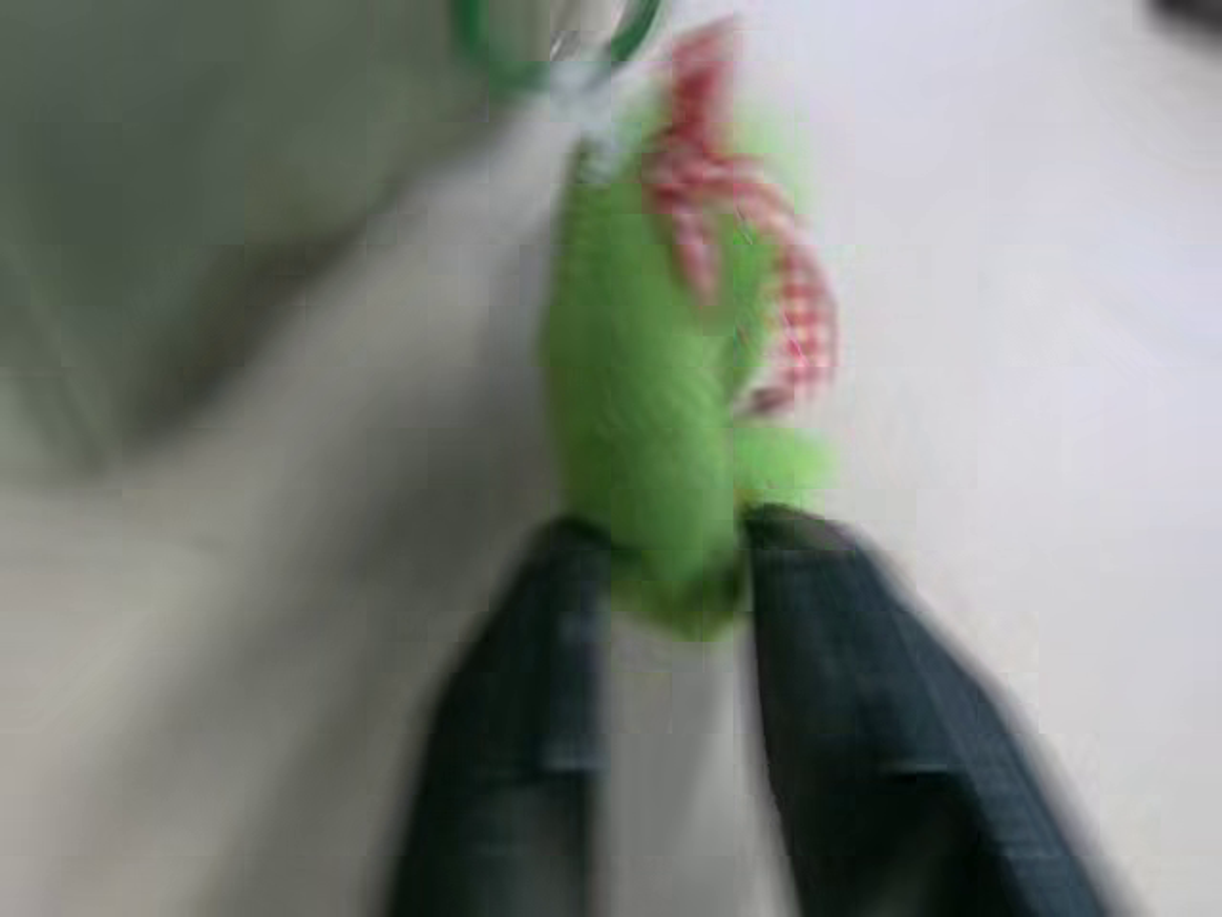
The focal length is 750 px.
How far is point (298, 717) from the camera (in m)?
0.100
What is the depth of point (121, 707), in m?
0.096
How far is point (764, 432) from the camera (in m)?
0.114
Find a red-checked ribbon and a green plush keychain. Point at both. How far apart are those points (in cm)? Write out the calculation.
Red-checked ribbon: at (694, 176), depth ~ 10.0 cm
Green plush keychain: at (690, 277), depth ~ 9.3 cm
Gap in the image plane ~ 1.5 cm
Depth gap = 10.0 - 9.3 = 0.7 cm
Distance = sqrt(gap in the image plane**2 + depth gap**2) = sqrt(1.5**2 + 0.7**2) = 1.7 cm
